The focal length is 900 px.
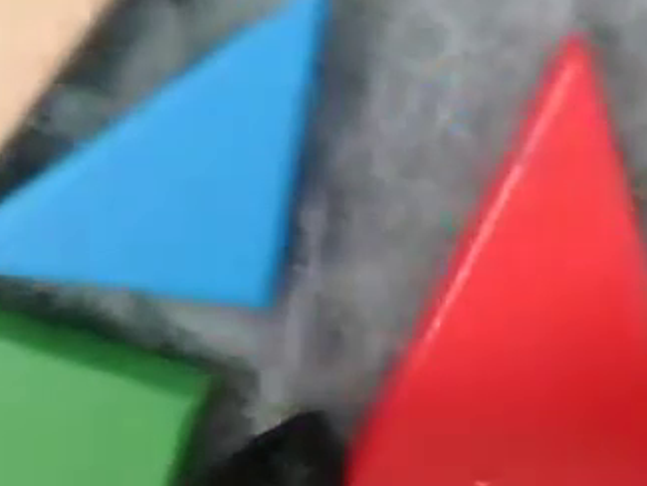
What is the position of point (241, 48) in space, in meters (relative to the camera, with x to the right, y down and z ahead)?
(-0.008, -0.018, 0.088)

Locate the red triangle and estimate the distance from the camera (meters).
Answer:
(556,387), 0.103 meters

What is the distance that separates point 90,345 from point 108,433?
0.011m

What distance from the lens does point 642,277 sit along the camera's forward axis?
0.097 metres

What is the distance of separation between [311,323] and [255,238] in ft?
0.064

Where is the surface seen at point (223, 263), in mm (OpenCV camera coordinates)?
(-10, 2, 95)

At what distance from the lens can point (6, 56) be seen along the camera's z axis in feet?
0.293

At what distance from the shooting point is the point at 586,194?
0.094m

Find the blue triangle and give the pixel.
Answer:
[170,188]

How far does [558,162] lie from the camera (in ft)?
0.304

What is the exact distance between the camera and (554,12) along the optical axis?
95mm

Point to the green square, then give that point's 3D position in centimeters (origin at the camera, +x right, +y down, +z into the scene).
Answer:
(18,437), at (-3.5, 2.3, 10.6)

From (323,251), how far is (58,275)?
0.030 meters

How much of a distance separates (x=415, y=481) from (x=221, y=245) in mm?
39

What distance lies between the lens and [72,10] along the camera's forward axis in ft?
0.287

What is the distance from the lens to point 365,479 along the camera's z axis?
0.110 metres

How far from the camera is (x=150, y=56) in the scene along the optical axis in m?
0.098
